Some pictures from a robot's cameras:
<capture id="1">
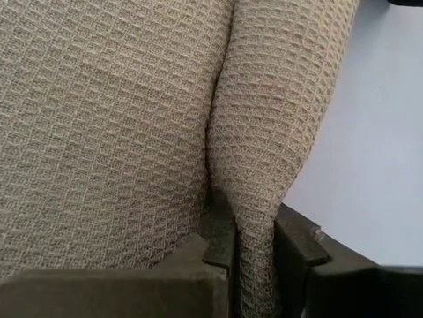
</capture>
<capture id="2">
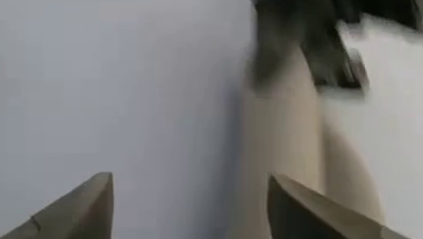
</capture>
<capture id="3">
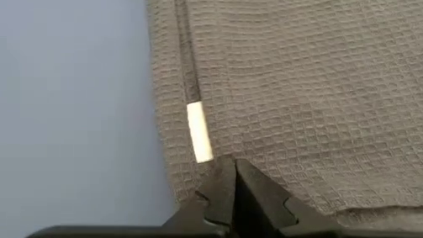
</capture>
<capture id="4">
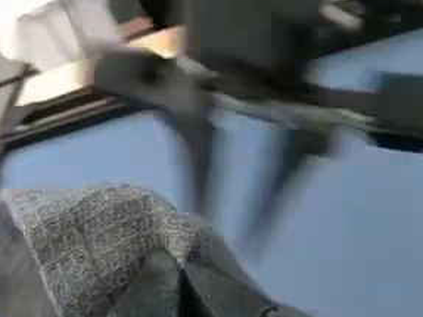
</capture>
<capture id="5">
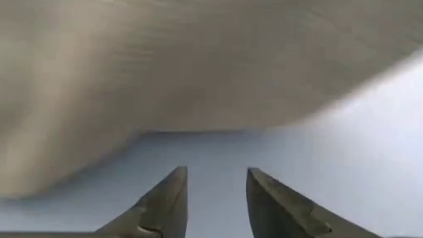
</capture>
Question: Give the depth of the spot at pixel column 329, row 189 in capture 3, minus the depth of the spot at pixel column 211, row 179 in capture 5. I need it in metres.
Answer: -0.072 m

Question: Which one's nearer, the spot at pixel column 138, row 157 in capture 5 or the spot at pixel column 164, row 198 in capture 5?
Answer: The spot at pixel column 164, row 198 in capture 5

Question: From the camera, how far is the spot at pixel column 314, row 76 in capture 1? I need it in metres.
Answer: Roughly 0.089 m

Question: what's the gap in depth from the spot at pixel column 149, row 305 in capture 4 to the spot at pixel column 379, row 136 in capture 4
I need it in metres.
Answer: Roughly 0.143 m

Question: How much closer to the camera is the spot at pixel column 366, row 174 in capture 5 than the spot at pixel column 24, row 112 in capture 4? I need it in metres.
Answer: 0.533 m

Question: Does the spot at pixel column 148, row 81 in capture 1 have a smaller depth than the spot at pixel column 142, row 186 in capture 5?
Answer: Yep

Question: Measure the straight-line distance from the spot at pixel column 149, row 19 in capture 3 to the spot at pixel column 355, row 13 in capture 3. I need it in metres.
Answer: Roughly 0.105 m

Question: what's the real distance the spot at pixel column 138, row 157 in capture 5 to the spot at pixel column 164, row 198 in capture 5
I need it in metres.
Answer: Roughly 0.116 m

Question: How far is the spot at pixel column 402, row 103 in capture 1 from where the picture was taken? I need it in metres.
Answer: Roughly 0.178 m

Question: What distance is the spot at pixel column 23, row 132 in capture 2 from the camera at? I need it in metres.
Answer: Roughly 0.178 m

